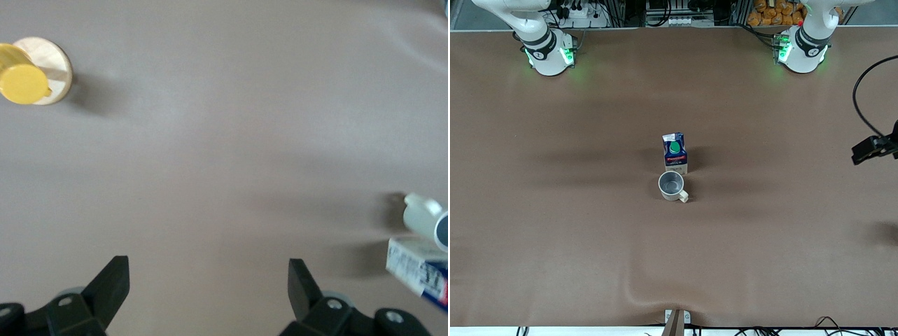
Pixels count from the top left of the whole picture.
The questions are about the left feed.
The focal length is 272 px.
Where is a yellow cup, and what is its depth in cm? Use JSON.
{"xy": [21, 83], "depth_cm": 41.3}
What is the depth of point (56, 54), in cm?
53.9
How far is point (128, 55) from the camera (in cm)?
54.8
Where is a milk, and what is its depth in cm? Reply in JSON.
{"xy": [419, 269], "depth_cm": 51.9}
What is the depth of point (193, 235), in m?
0.607
